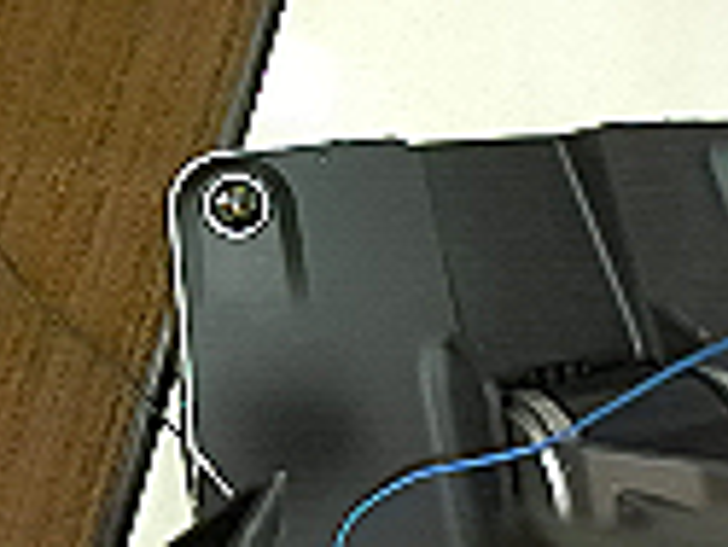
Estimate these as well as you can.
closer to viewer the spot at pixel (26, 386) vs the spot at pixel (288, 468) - the spot at pixel (288, 468)
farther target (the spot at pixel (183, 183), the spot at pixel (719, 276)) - the spot at pixel (719, 276)
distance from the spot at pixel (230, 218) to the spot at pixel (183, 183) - 4.7 centimetres
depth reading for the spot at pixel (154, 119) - 70.5 centimetres
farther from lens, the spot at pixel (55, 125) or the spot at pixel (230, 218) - the spot at pixel (55, 125)
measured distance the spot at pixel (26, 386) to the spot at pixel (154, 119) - 37.7 centimetres
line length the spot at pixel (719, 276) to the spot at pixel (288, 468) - 44.6 centimetres
